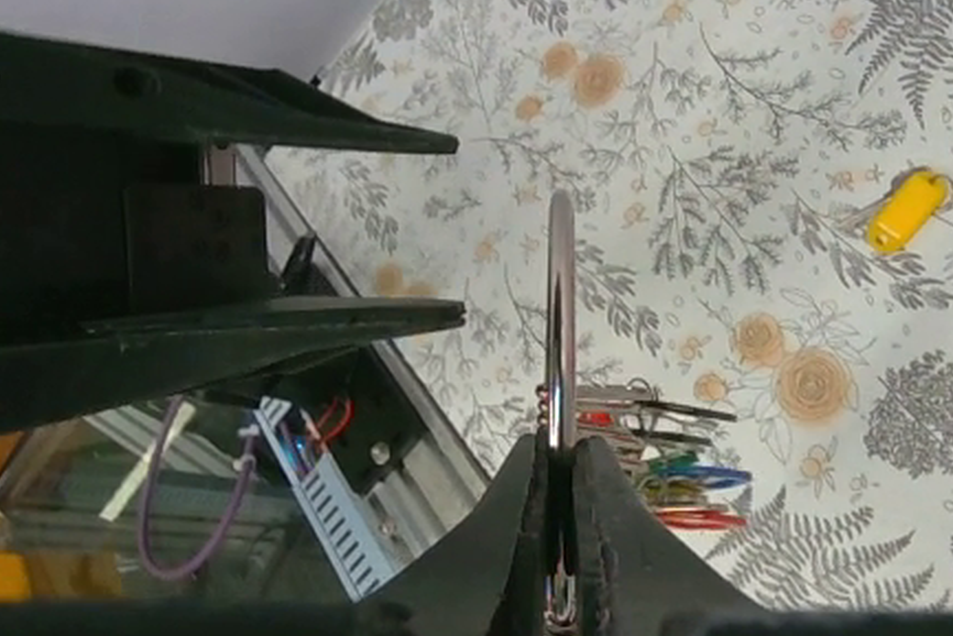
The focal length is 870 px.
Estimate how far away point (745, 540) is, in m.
0.46
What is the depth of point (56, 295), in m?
0.21
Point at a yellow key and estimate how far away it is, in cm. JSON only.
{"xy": [916, 199], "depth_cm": 44.8}
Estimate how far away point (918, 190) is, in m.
0.45
